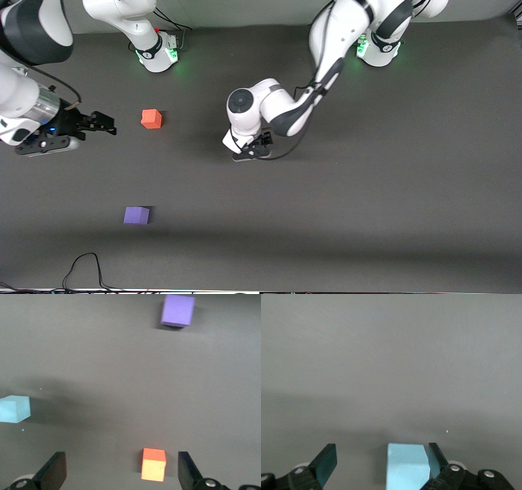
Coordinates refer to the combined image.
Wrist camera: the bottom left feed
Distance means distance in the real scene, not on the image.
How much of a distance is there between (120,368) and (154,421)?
18.0cm

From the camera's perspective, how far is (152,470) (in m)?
0.529

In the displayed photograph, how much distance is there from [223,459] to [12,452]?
2.178 ft

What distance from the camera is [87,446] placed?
0.594 metres

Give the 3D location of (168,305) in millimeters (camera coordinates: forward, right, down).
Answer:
(440, 88, -200)

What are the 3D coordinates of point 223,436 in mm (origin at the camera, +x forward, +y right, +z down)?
(551, 270, 130)

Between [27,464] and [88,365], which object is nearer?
[88,365]

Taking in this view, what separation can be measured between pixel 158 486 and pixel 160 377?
34.7cm

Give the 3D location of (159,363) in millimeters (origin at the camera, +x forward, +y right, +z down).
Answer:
(521, 80, -77)

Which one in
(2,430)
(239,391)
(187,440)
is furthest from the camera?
(2,430)

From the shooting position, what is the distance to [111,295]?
493 mm

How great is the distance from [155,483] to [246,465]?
0.280 meters

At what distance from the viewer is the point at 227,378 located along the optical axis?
0.515m

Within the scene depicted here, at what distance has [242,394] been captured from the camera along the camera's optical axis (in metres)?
0.521

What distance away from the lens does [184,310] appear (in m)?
0.438

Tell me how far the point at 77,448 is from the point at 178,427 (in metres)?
0.317

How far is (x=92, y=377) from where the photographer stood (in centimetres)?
54.4

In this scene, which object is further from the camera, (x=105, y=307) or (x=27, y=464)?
(x=27, y=464)

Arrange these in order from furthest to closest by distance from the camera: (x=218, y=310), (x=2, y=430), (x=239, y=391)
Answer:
(x=2, y=430), (x=239, y=391), (x=218, y=310)

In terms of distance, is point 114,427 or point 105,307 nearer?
point 105,307

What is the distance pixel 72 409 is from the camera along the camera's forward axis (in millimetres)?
571

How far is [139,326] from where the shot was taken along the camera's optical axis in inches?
19.85

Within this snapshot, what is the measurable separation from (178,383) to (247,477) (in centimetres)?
36.2
